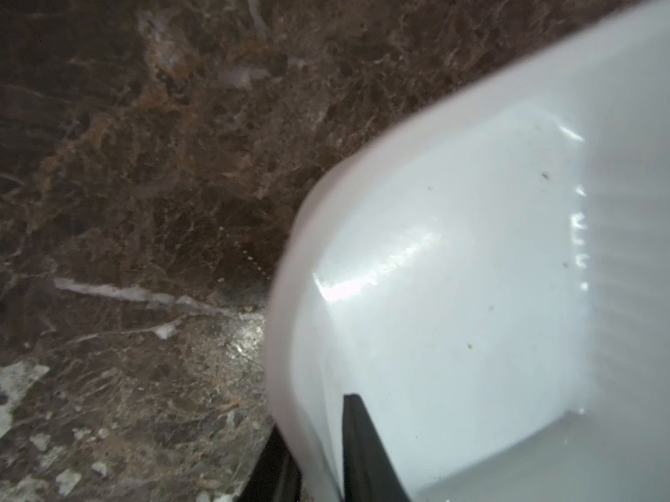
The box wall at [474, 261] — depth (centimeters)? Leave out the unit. 13.4
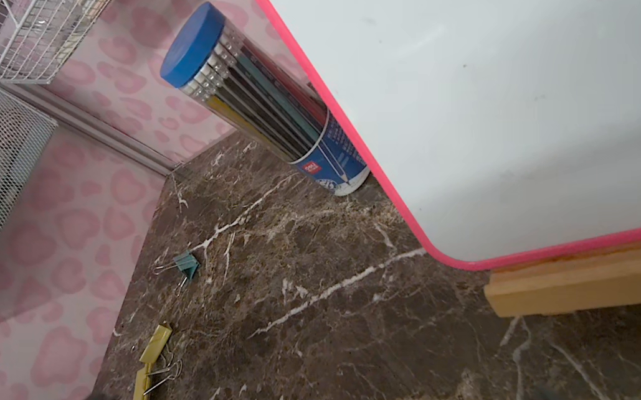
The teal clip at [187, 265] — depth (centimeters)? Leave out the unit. 60.7
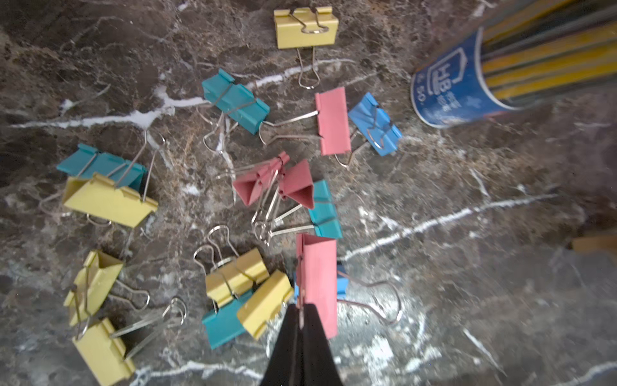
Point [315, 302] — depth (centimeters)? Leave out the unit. 10.6
